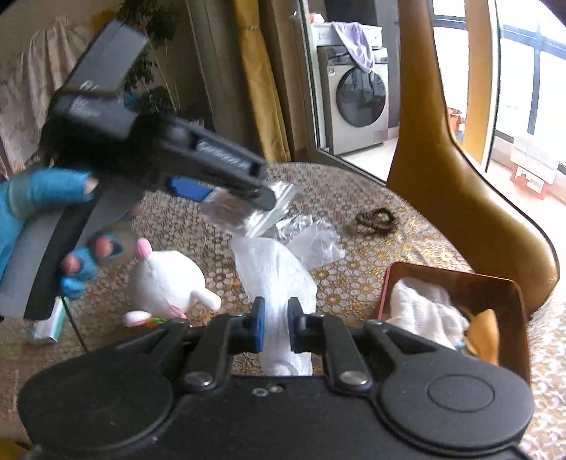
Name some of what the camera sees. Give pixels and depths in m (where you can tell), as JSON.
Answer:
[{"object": "red box", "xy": [495, 283], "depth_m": 0.226}, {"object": "small pale green pack", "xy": [50, 329]}, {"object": "white mesh cloth", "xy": [279, 276]}, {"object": "crumpled clear plastic bag", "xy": [315, 241]}, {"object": "white plush toy", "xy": [170, 283], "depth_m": 0.295}]

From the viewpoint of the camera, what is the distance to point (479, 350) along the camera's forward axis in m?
0.20

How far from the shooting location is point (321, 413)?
0.160 feet

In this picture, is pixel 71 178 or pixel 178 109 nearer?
pixel 71 178

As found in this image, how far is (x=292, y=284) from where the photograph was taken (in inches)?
6.22

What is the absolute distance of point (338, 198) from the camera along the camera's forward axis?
0.49m

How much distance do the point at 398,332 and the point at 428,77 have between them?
709mm

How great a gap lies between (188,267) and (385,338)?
285mm

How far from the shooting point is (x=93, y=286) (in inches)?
15.89

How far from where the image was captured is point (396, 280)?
0.900ft

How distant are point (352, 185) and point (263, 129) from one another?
3.846ft

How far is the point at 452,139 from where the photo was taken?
1.845 ft

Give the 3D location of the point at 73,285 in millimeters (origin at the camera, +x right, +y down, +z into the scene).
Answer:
(-123, 27, 121)

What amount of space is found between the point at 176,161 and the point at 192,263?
236mm

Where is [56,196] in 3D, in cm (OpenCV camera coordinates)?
(-11.1, -2.2, 9.6)

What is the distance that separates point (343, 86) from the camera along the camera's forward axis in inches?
58.35

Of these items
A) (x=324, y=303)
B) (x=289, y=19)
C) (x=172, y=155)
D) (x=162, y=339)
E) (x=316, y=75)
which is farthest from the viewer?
(x=316, y=75)

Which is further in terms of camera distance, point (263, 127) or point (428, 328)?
point (263, 127)
